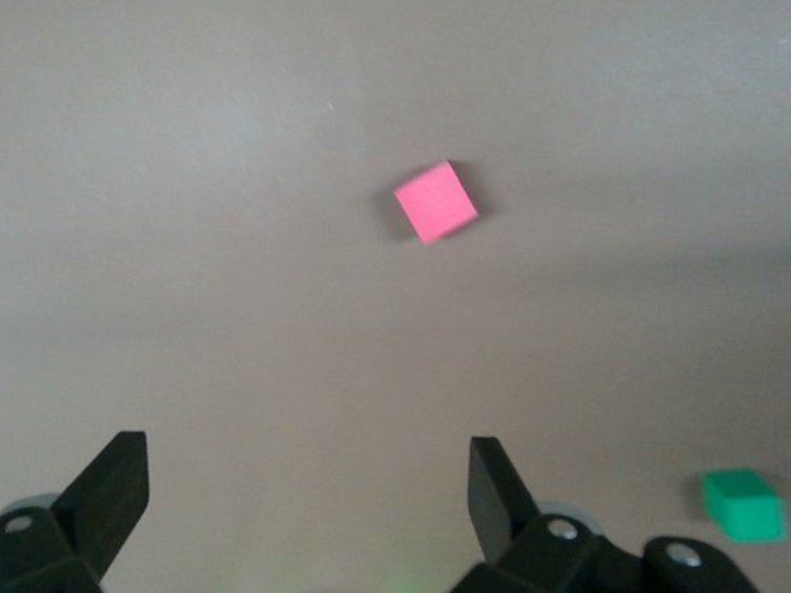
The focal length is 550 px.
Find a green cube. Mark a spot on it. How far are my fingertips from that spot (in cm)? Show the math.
Where the fingertips would meet: pixel (309, 467), depth ≈ 16.4 cm
Green cube: pixel (739, 500), depth ≈ 55.4 cm
Forward = object depth − fingertip depth = 55.4 − 16.4 = 39.0 cm
Right of the fingertips ≈ 41.5 cm
Down from the fingertips ≈ 18.3 cm
Total distance = √(forward² + right² + down²) = √(39.0² + 41.5² + 18.3²) = 59.8 cm
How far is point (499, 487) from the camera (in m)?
0.122
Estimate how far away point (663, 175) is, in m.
0.548
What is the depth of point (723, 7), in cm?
50.9
